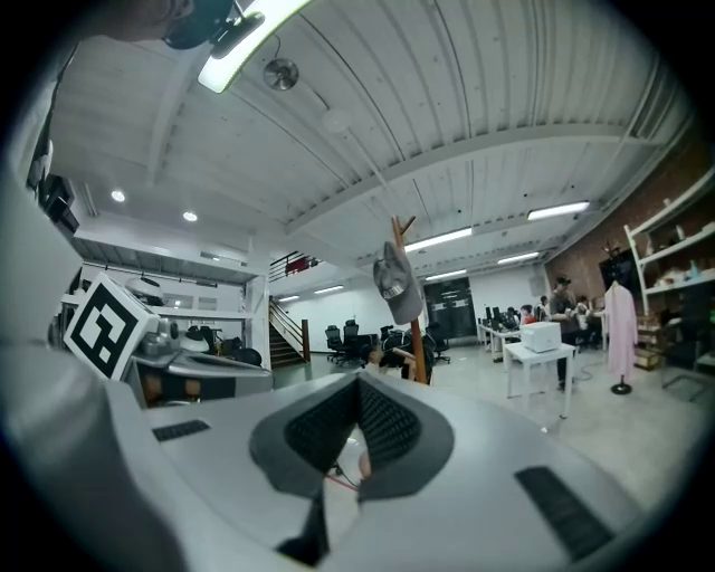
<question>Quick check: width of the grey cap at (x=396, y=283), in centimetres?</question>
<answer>Roughly 11.1 centimetres.</answer>
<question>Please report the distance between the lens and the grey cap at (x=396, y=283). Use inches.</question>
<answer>The depth is 20.5 inches.</answer>
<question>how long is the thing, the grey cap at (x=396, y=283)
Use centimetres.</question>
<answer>close to 23.3 centimetres</answer>
